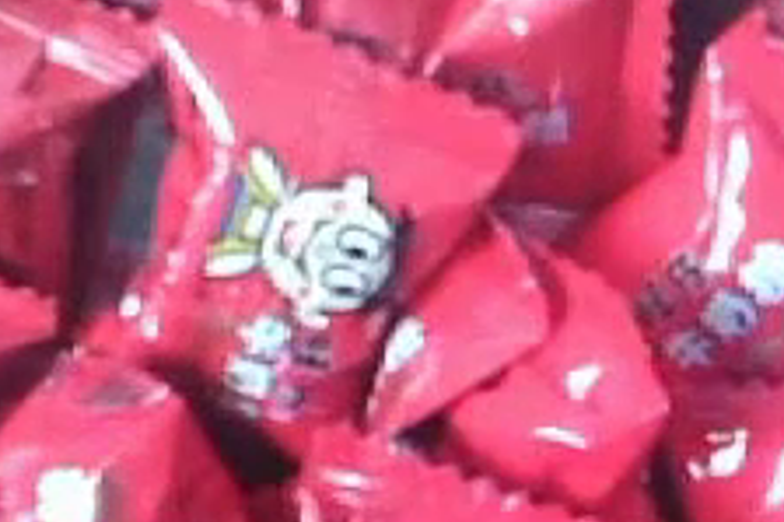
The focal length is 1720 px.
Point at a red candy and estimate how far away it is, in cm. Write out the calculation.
Position in the image: (323, 176)
Edges: (205, 391), (351, 53)
Span in pixels = √((351 − 205)² + (391 − 53)²) = 368 px
Actual span ≈ 3.1 cm
Depth = focal length × actual span ÷ span in pixels = 1720 × 3.1 ÷ 368 = 14.5 cm
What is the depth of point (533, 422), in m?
0.137
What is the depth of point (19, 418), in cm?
14.7
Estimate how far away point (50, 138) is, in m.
0.143
